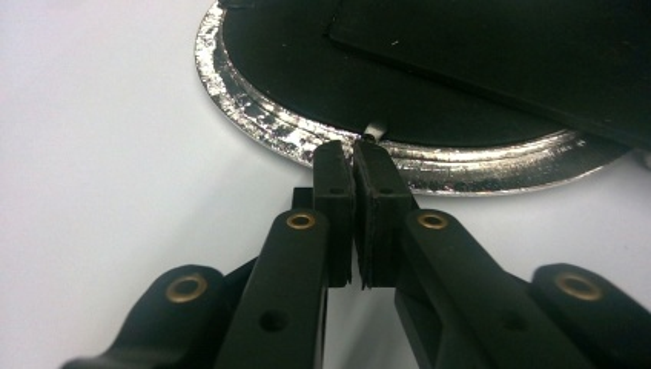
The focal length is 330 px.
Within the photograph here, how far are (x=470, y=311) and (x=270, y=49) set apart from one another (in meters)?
0.121

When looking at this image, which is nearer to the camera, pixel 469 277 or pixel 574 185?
pixel 469 277

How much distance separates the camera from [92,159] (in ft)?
0.425

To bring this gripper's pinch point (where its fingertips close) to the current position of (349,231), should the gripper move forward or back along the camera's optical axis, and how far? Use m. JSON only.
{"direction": "back", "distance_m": 0.029}

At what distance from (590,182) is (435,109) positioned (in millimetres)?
56

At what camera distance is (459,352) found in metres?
0.050

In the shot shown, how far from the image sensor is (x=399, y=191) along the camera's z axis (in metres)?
0.078

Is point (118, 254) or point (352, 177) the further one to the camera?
point (118, 254)

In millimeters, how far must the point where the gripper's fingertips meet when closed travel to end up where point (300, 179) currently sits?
15

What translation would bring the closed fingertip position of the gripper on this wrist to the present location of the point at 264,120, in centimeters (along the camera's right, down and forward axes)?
(-2.8, -2.0, 1.8)

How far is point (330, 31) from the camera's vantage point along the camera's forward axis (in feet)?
0.430

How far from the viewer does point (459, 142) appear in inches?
4.17

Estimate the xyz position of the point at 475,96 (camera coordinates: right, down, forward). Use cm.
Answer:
(5.2, -3.1, 11.6)

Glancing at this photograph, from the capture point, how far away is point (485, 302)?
0.051 metres

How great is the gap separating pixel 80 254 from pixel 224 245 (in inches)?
1.97

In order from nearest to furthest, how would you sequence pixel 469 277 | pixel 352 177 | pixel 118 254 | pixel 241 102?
pixel 469 277, pixel 352 177, pixel 118 254, pixel 241 102

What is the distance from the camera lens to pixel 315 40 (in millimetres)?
133

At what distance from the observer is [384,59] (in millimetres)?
122

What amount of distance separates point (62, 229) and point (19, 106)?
7.1 centimetres

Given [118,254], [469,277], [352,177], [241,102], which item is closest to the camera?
[469,277]

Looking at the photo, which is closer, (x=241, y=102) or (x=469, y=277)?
(x=469, y=277)

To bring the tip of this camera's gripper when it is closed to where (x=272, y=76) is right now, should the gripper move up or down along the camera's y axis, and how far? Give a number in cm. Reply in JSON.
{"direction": "up", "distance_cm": 3.7}

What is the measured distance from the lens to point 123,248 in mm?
112

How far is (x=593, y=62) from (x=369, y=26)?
0.084 m

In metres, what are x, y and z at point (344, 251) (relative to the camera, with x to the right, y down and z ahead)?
(0.004, 0.016, 0.079)

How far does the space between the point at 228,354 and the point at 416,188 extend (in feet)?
0.239

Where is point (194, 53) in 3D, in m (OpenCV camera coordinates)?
(-0.060, -0.060, 0.152)
